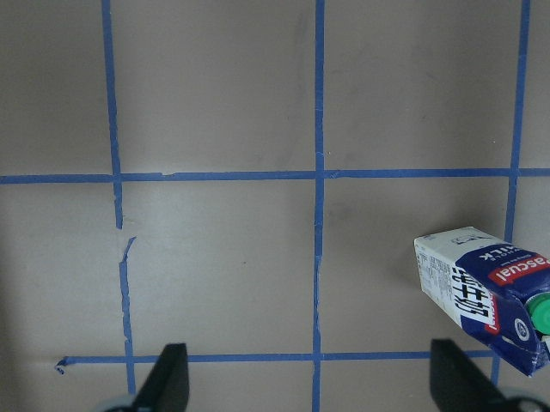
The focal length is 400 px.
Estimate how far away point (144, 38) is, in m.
0.45
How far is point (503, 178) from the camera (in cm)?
48.9
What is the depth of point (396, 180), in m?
0.49
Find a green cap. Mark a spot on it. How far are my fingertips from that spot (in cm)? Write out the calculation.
Where the fingertips would meet: at (306, 350), depth ~ 16.0 cm
Green cap: at (534, 304), depth ~ 31.6 cm
Ahead = object depth - fingertip depth = 31.6 - 16.0 = 15.6 cm
Right of the fingertips ~ 19.3 cm
Down from the fingertips ~ 2.0 cm
Straight-line distance = sqrt(ahead**2 + right**2 + down**2) = sqrt(15.6**2 + 19.3**2 + 2.0**2) = 24.9 cm
